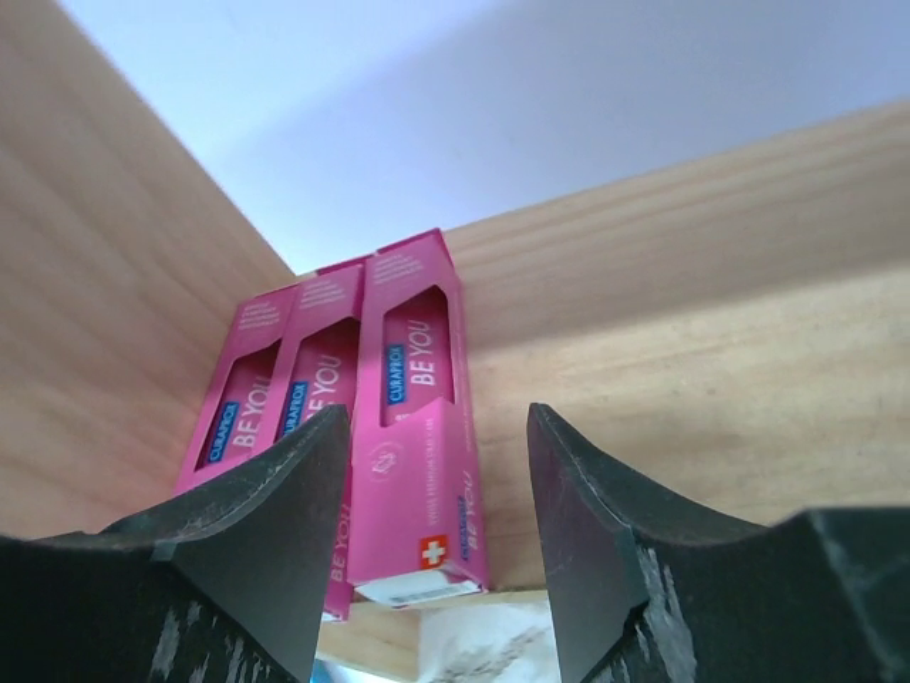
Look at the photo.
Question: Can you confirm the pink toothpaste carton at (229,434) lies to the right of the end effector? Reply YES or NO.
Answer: NO

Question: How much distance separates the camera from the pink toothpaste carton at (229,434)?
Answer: About 24.8 cm

